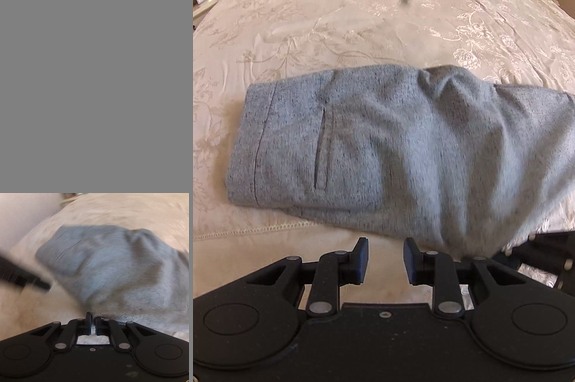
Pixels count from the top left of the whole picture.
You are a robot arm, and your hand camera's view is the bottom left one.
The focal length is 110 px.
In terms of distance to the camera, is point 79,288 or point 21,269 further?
point 79,288

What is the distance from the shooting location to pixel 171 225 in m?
0.24

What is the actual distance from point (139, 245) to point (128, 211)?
24.8 cm

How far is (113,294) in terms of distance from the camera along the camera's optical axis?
144 mm

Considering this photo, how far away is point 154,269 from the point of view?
15.6 cm

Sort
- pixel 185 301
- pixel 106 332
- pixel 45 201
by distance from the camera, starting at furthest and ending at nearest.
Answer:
1. pixel 45 201
2. pixel 185 301
3. pixel 106 332

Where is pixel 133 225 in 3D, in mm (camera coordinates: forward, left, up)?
(257, -110, 176)

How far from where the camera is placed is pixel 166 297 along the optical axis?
13.5 cm

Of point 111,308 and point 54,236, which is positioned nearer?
point 111,308

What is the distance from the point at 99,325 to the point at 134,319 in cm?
5.1

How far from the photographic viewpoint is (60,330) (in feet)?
0.26

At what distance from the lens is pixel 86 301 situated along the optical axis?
15.6 centimetres

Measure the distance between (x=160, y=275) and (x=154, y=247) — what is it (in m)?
0.08

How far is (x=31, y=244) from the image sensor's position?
12.86 inches

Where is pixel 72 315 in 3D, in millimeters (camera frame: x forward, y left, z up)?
(158, 33, -43)

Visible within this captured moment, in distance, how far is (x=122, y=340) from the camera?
0.06 m

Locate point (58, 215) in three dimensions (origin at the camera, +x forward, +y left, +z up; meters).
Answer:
(0.443, 0.182, 0.369)

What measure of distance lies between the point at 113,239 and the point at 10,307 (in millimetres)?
280

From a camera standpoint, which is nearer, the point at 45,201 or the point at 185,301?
the point at 185,301

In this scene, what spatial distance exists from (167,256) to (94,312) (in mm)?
175

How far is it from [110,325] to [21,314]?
186mm

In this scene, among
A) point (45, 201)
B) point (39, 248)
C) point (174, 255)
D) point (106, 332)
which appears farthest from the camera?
point (45, 201)

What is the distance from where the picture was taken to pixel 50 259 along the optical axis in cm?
23.3
